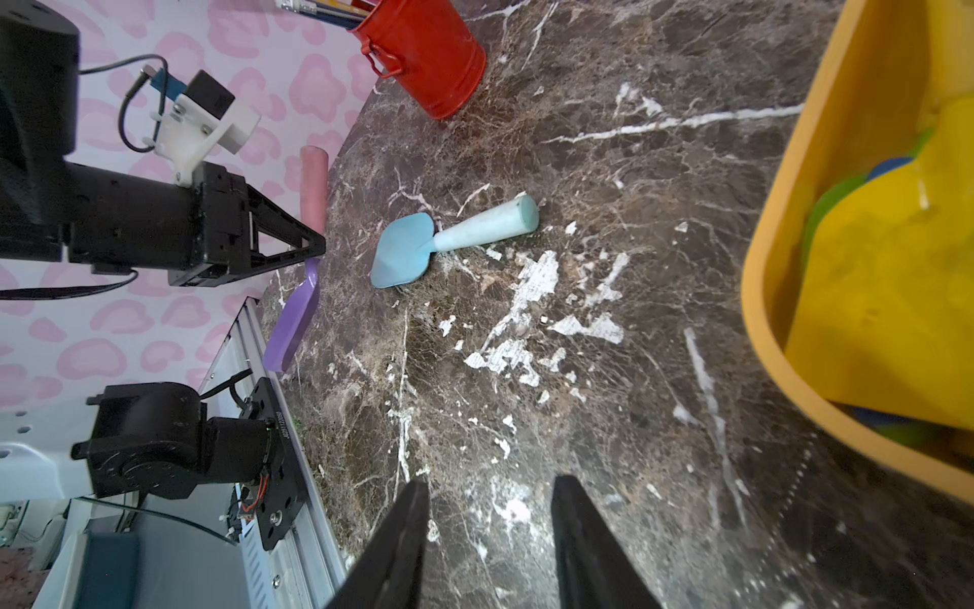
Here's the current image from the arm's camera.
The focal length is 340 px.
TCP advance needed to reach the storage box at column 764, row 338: 1.3in
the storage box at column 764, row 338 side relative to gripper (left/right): right
